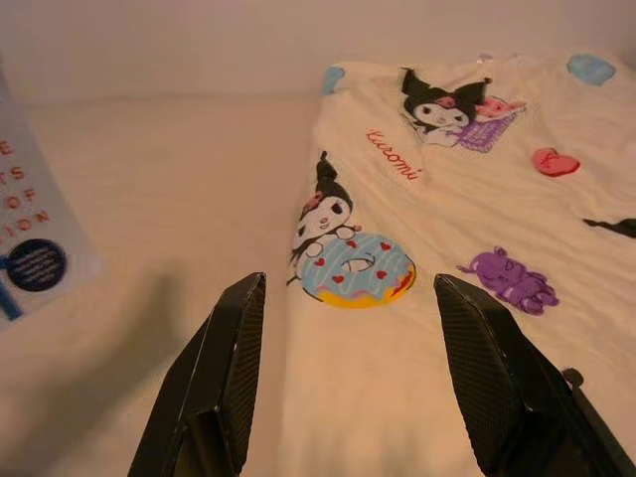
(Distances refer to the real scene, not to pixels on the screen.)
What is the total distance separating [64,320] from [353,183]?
0.434 meters

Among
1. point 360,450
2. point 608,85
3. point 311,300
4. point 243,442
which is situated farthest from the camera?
point 608,85

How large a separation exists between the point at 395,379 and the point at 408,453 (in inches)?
2.75

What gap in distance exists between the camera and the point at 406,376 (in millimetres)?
413

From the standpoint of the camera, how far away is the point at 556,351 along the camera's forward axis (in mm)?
433

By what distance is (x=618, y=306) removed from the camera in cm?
47.1

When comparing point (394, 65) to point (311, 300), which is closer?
point (311, 300)

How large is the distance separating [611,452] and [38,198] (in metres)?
0.309

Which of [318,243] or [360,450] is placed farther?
[318,243]

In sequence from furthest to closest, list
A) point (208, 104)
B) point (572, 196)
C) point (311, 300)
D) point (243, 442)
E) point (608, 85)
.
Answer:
point (208, 104) → point (608, 85) → point (572, 196) → point (311, 300) → point (243, 442)

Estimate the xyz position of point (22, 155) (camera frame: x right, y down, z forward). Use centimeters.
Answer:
(-18.8, -5.0, 25.4)

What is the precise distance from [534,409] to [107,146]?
0.938 meters

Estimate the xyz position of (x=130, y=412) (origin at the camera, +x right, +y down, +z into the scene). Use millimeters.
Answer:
(-199, 189, 423)

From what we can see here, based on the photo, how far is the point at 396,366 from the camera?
0.421 m

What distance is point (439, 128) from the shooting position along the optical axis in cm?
78.7

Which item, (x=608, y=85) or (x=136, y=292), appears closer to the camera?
(x=136, y=292)

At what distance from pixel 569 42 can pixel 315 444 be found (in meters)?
0.959

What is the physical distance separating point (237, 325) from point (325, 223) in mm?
477

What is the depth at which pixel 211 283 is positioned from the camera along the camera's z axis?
0.545 metres

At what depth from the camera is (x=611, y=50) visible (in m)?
0.877

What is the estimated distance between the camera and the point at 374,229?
56.0 cm

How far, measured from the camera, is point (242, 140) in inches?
32.82

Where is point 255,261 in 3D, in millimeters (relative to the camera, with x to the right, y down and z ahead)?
(-90, 40, 574)
